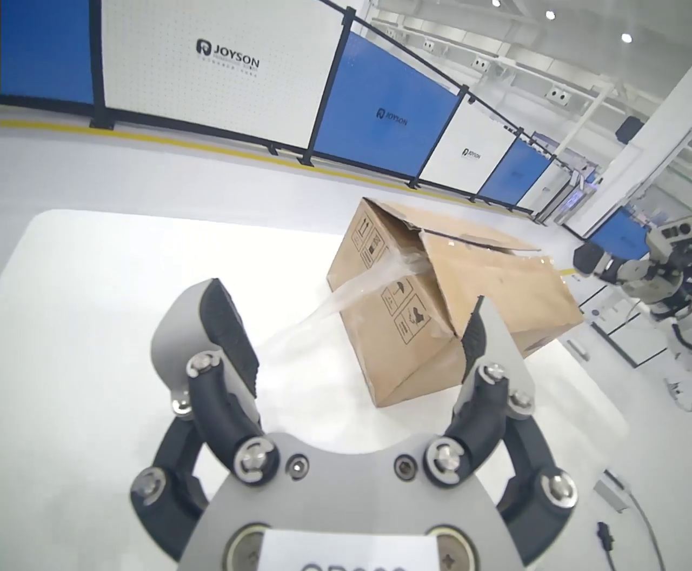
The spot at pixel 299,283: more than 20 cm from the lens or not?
Yes

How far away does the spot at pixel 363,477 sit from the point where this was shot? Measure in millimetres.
56 mm

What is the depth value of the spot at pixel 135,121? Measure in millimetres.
1649 mm

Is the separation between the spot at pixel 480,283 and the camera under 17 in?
Yes

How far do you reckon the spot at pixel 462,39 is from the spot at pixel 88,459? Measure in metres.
6.732 m

